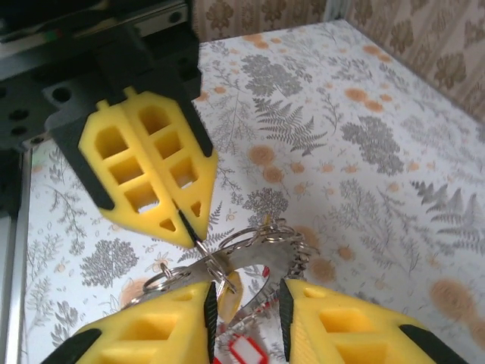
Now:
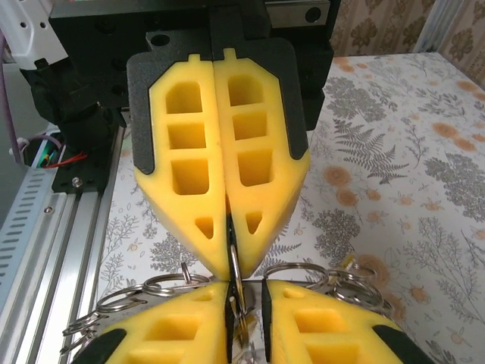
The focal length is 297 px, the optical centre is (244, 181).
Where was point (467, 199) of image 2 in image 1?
[380, 156]
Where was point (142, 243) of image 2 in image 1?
[69, 262]
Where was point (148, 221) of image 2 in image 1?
[74, 237]
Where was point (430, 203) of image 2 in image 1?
[349, 166]
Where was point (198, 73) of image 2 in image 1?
moved
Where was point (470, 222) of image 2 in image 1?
[383, 178]
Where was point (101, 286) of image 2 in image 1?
[28, 317]
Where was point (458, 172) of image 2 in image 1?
[370, 133]
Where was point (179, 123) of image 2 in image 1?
moved
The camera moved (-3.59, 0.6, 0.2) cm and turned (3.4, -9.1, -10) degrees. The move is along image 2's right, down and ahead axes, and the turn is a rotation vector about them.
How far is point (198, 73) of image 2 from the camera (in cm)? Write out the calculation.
Same point in image 1: it moved, so can't triangulate
Depth by eye ≈ 9.1 cm
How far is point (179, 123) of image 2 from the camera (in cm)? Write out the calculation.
Same point in image 1: it moved, so can't triangulate
Depth by eye ≈ 8.7 cm
